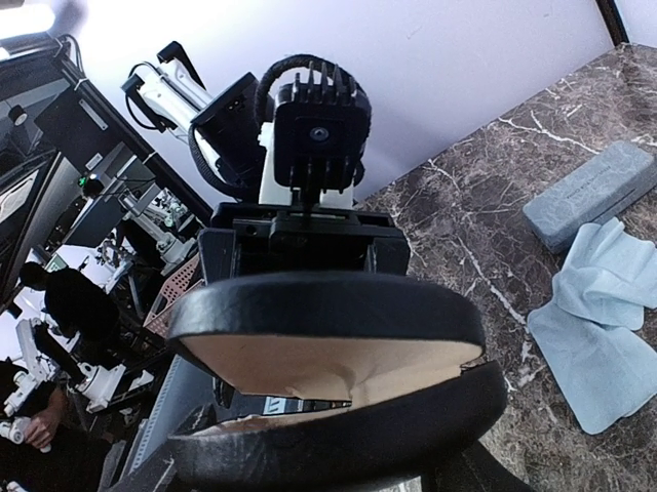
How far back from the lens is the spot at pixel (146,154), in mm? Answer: approx. 720mm
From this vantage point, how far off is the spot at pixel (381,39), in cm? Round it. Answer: approx. 57cm
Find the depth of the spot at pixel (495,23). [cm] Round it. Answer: approx. 52cm
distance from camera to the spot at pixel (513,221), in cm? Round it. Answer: approx. 38cm
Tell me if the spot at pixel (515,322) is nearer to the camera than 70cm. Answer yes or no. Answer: yes
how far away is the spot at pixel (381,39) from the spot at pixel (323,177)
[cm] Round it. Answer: approx. 56cm
